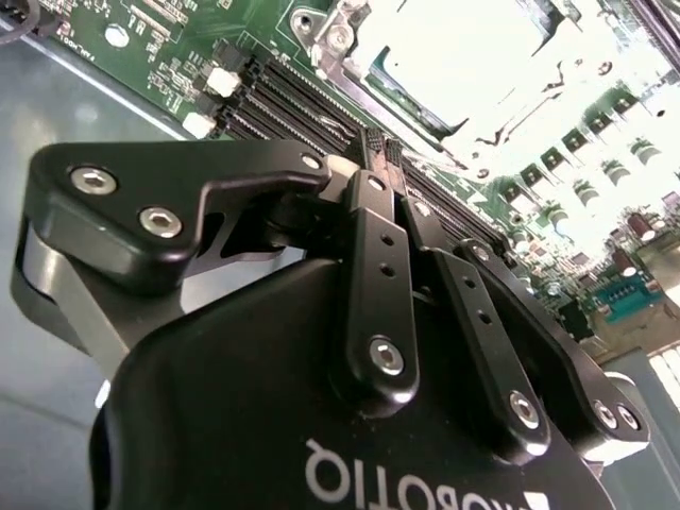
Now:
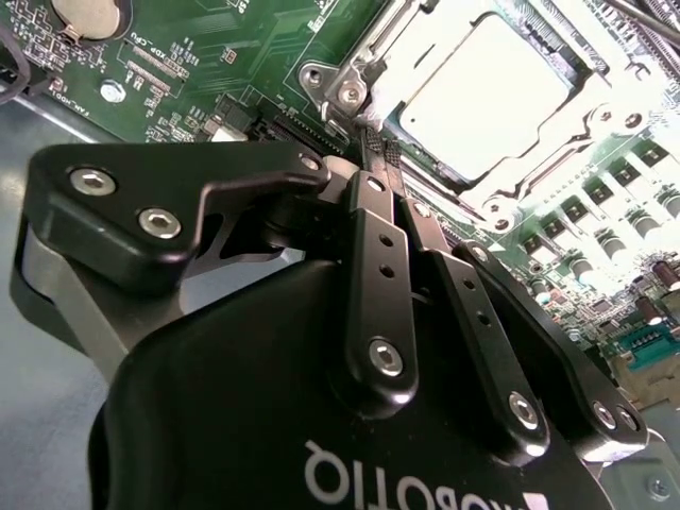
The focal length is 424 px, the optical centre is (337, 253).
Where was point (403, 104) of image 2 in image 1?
[387, 49]
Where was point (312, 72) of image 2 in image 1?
[303, 19]
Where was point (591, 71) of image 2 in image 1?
[563, 17]
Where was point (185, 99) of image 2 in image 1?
[184, 44]
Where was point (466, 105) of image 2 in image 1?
[446, 50]
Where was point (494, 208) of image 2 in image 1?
[475, 156]
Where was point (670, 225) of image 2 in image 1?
[641, 173]
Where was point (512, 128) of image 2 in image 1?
[490, 73]
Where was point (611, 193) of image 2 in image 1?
[586, 141]
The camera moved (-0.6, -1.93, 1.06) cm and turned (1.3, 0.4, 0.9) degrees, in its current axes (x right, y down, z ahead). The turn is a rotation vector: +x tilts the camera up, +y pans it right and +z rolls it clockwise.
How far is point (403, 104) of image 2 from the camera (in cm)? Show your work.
Match in image 1: (387, 49)
Lens distortion: small
Without the rotation = (387, 49) rotated by (-1.3, -0.4, -0.9) degrees = (380, 60)
Shift in y = 60 − 104 = -44 px
Pixels from centre = 60 − 253 = -193 px
Depth = (focal length × move down − pixels from centre × move ahead) ÷ shift = (424 × (-1.93) − (-193) × 1.06) ÷ (-44) = (-818.32 − (-204.58)) ÷ (-44) = -613.74 ÷ (-44) = 13.9 cm
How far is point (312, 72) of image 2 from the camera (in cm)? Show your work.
Match in image 1: (303, 19)
Lens distortion: small
Without the rotation = (303, 19) rotated by (-1.3, -0.4, -0.9) degrees = (297, 32)
Shift in y = 32 − 72 = -40 px
Pixels from centre = 32 − 253 = -221 px
Depth = (focal length × move down − pixels from centre × move ahead) ÷ shift = (424 × (-1.93) − (-221) × 1.06) ÷ (-40) = (-818.32 − (-234.26)) ÷ (-40) = -584.06 ÷ (-40) = 14.6 cm
